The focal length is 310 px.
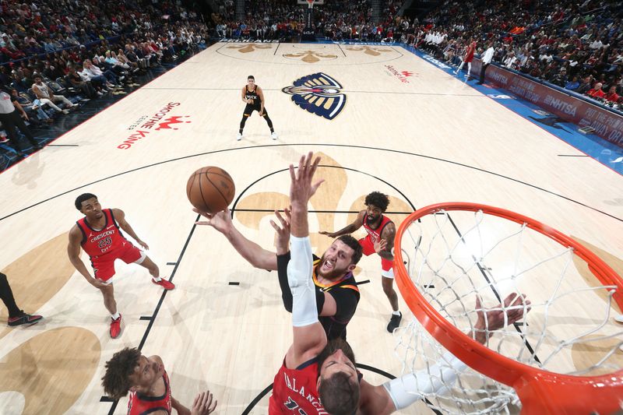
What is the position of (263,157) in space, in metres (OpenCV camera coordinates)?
(-1.06, -1.10, 6.75)

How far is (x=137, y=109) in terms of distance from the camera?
9.19 metres

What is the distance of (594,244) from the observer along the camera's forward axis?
15.3 feet

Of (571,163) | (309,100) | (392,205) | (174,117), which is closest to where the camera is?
(392,205)

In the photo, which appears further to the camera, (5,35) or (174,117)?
(5,35)

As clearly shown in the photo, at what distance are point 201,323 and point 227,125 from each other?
6104mm

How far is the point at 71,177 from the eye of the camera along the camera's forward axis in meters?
5.95

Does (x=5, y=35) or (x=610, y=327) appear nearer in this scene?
(x=610, y=327)

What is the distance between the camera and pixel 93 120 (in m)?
8.45

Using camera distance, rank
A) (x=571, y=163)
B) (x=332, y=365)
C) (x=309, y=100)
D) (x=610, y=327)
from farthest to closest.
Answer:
(x=309, y=100) → (x=571, y=163) → (x=610, y=327) → (x=332, y=365)

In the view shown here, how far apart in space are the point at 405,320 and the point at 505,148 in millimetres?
6147

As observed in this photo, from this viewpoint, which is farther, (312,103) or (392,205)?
(312,103)

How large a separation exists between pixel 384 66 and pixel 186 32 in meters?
11.7

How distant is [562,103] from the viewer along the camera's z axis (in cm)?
943

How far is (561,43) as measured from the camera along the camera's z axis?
13.3m

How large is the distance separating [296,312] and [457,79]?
48.1ft

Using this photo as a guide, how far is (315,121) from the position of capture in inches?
341

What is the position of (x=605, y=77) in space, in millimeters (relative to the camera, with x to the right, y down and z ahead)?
(9894, -4377, 10273)

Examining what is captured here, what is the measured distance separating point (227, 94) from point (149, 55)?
6379 millimetres

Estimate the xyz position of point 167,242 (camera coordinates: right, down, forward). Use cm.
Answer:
(-214, 52, 452)

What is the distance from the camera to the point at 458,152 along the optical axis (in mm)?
7234

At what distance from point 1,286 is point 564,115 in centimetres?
1311

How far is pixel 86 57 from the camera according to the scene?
11758 mm
